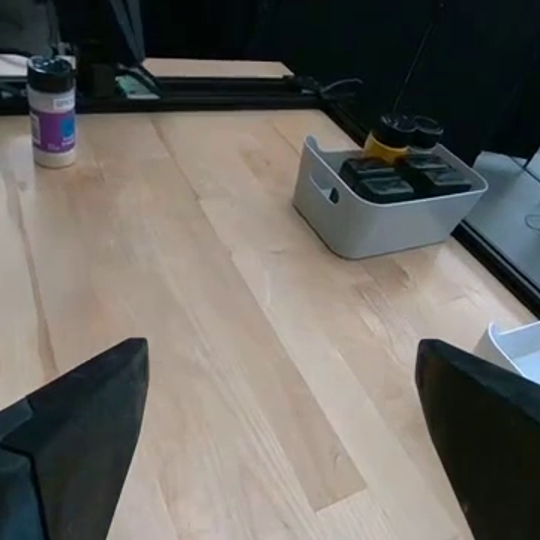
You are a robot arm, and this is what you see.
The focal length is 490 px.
How long would the lone dark jar be if I held it up to a ruler? No need to be exact.
Roughly 11 cm

Can the hand, opened 7 cm, get around the lone dark jar?
Yes

I want to know how far the lone dark jar is from the camera. No need to be exact.
Roughly 51 cm

